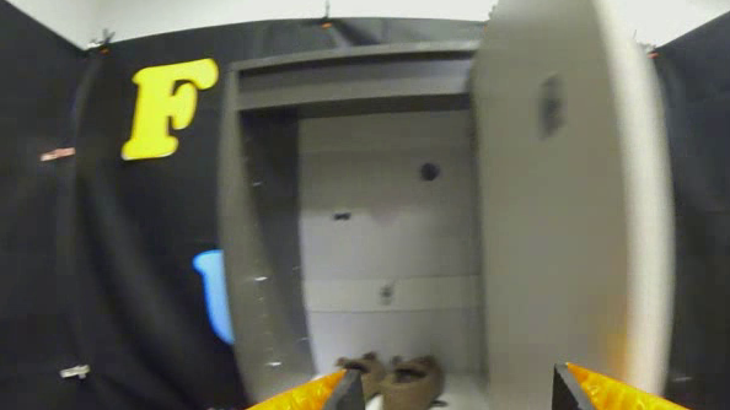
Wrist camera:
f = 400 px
Find the depth of the shoe cabinet located at <266, 236>. A rough figure will do.
Answer:
61cm
Find the depth of the point at <275, 249>. A rough figure will do.
Answer:
65cm
Find the depth of the point at <307, 95>. A rough figure will do.
Answer:
47cm
Find the depth of the point at <431, 182>. A rough figure will do.
Answer:
76cm
